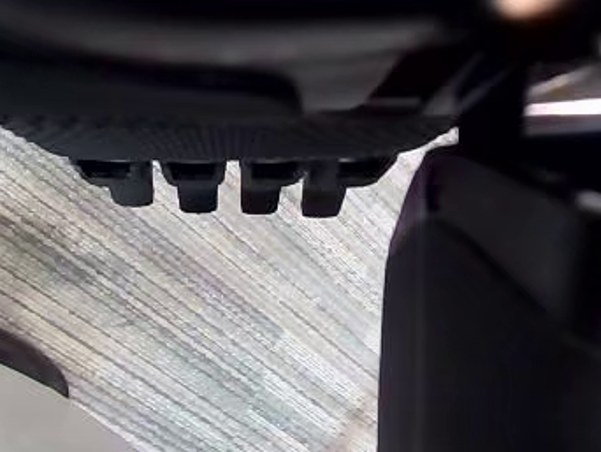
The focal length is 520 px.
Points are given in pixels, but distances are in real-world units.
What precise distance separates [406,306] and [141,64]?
0.038m

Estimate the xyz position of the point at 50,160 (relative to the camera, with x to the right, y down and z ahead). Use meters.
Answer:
(-0.205, -0.054, 0.413)

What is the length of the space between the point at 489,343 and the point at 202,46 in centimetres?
3.6

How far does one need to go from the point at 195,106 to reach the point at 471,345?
1.39 inches

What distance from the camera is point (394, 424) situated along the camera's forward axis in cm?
6.2

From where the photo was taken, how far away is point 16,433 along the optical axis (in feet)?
0.395

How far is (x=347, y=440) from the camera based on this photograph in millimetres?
582

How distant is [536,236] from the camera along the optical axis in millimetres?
47

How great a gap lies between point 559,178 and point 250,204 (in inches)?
4.43

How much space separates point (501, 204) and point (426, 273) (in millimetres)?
11

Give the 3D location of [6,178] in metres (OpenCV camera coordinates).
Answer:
(-0.232, -0.038, 0.393)

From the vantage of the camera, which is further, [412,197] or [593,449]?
[412,197]

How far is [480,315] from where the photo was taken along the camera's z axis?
0.167ft

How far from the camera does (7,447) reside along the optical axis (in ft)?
0.373

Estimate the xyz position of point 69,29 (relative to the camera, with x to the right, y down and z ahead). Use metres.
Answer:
(-0.019, -0.016, 0.042)

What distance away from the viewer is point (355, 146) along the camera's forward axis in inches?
2.48

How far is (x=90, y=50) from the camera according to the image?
0.044 m

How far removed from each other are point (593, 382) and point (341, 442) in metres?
0.584

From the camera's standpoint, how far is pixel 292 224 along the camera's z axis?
558 mm
